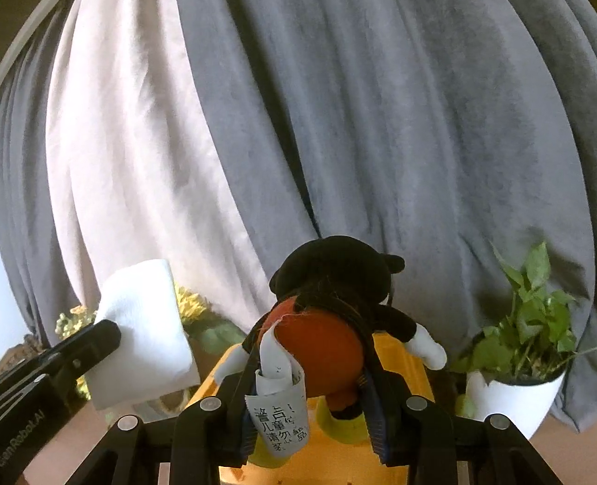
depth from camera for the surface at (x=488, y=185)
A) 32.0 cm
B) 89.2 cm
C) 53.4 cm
A
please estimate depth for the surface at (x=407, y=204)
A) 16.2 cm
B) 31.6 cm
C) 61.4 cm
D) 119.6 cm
B
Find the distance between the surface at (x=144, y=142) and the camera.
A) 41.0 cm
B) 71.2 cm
A
